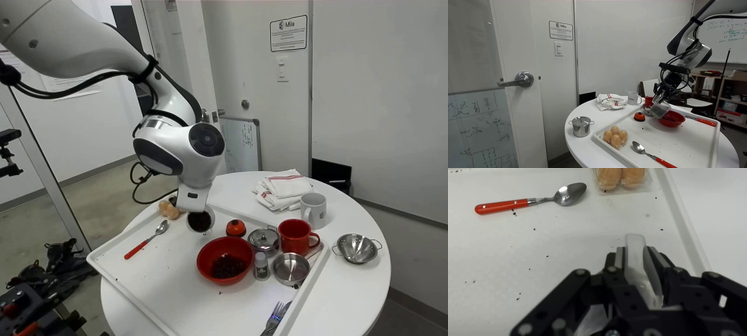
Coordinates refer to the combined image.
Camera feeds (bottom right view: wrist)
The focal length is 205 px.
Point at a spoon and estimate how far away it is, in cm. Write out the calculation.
Pixel: (570, 193)
Endpoints: (481, 214), (585, 191)
Span in the image = √((585 − 481)² + (214 − 191)²) = 107 px
Physical span ≈ 18.2 cm
Depth = focal length × physical span ÷ span in the image = 205 × 18.2 ÷ 107 = 34.9 cm
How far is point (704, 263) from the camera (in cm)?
34.8
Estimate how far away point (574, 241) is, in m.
0.35
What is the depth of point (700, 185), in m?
0.45
